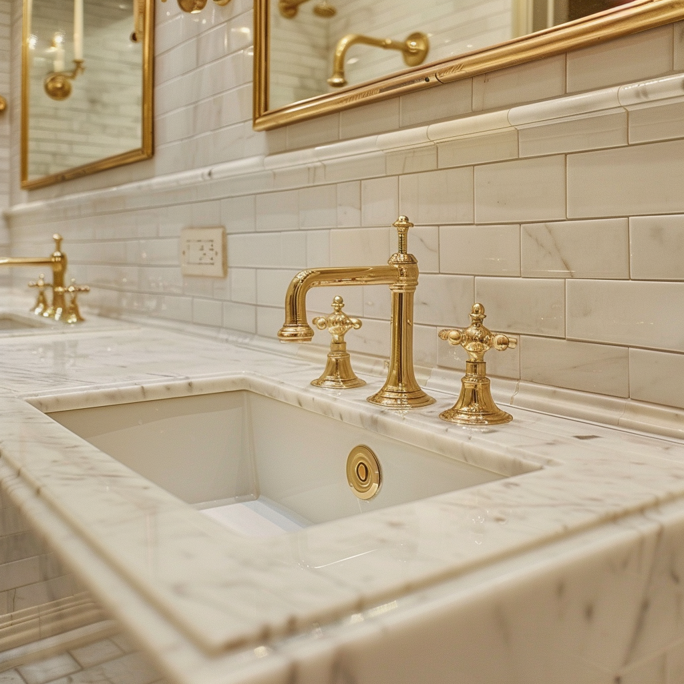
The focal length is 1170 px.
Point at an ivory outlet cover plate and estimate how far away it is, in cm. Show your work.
Position in the image: (204, 252)
Opposite edges: (196, 228), (212, 277)
Size in the image = sqrt((212 - 196)^2 + (277 - 228)^2) = 52 px
Physical size ≈ 11.5 cm
Distance from the camera = focal length * physical size / size in the image = 1170 * 11.5 / 52 = 258.8 cm
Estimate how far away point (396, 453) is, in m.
1.611
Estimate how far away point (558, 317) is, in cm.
168.5
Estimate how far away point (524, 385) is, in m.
1.732
